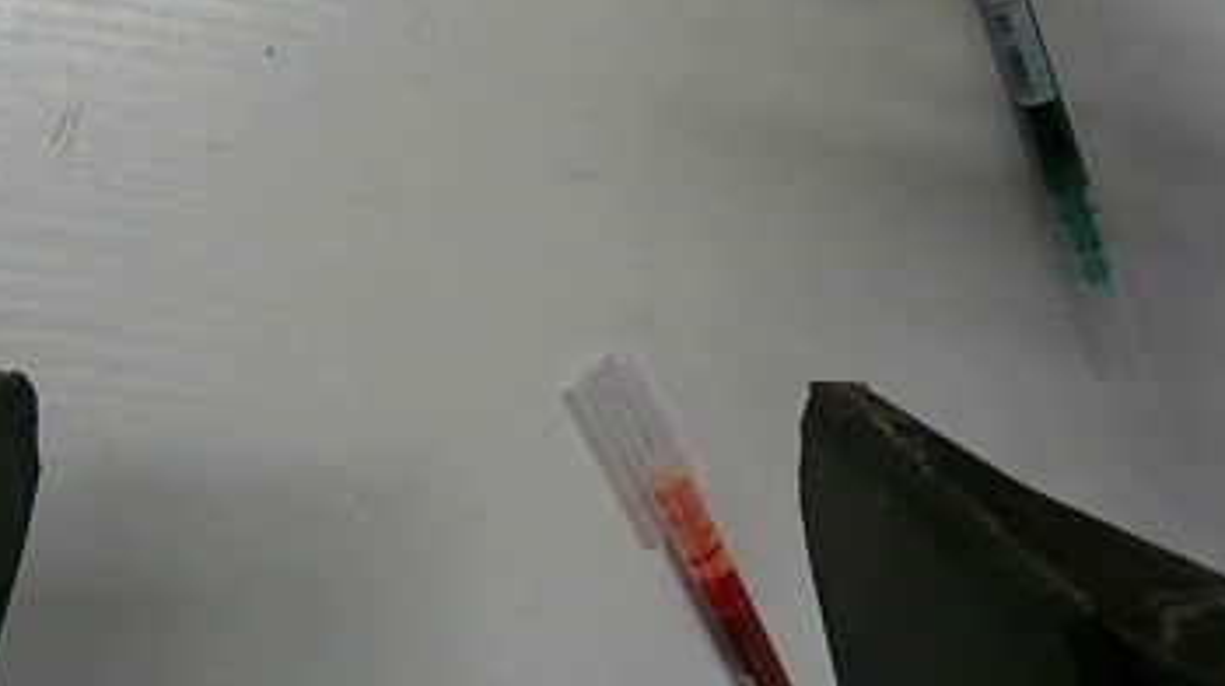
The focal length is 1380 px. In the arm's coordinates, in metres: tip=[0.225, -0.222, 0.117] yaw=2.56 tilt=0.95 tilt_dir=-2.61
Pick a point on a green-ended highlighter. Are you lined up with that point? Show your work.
Green-ended highlighter: at (1027, 68)
Going straight down, the gripper lands at: (118, 315)
Error right in the image ≈ 0.220 m
Error up in the image ≈ 0.050 m
Image right, in the arm's axes = (cos(yaw), sin(yaw)) = (cos(2.56), sin(2.56)) = (-0.836, 0.549)
Image up, in the arm's axes = (-sin(yaw), cos(yaw)) = (-0.549, -0.836)
Move = error right · image right + error up · image up = 0.220 · (-0.836, 0.549) + 0.050 · (-0.549, -0.836) = (-0.211, 0.079) m
Goal = tip + move = (0.225, -0.222) + (-0.211, 0.079) = (0.014, -0.143) m
Distance to move = √((-0.211)² + 0.079²) = 0.225 m
Lined up (within 0.02 m)? 0.225 ≥ 0.02, so no
